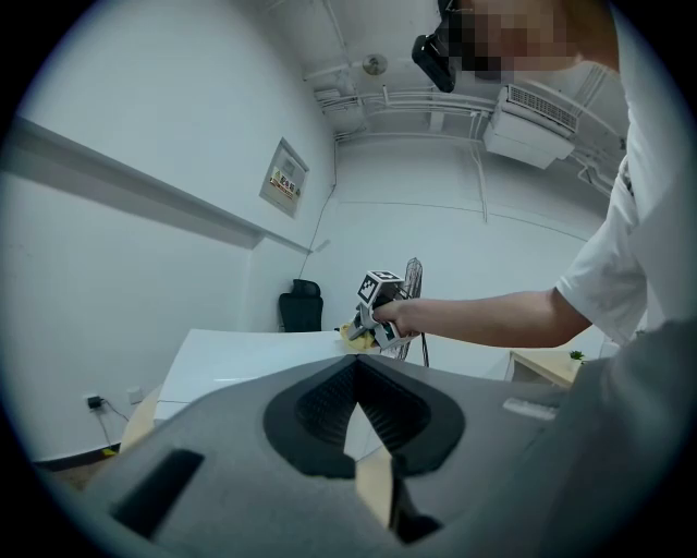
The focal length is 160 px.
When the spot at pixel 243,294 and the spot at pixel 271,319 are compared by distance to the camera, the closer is the spot at pixel 243,294.
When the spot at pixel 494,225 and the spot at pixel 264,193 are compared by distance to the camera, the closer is the spot at pixel 264,193.
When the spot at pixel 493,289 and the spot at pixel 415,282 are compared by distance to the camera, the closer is the spot at pixel 415,282.
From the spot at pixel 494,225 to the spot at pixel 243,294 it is 2.49 m.
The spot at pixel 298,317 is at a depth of 1.48 m.
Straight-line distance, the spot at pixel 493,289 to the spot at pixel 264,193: 2.22 m.
